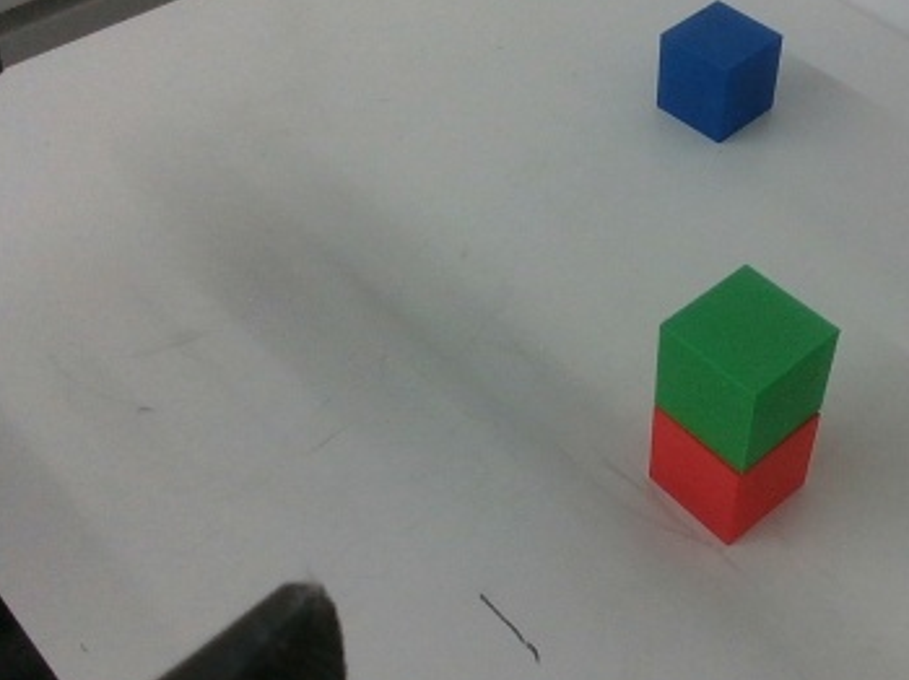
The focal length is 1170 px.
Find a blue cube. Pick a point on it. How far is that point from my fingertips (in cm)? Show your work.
Where the fingertips would meet: pixel (694, 672), depth ≈ 11.9 cm
Blue cube: pixel (718, 86), depth ≈ 66.1 cm
Ahead = object depth - fingertip depth = 66.1 - 11.9 = 54.2 cm
Right of the fingertips ≈ 4.7 cm
Down from the fingertips ≈ -18.4 cm
Straight-line distance = √(ahead² + right² + down²) = √(54.2² + 4.7² + (-18.4)²) = 57.4 cm
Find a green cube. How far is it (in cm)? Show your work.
Position in the image: (746, 354)
Opposite edges: (690, 430), (793, 299)
Size in the image = √((793 - 690)² + (430 - 299)²) = 167 px
Real size ≈ 6.6 cm
Distance from the camera = focal length · real size / size in the image = 1170 · 6.6 / 167 = 46.2 cm
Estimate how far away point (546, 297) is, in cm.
59.6
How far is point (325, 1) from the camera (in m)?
0.77
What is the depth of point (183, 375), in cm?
55.0
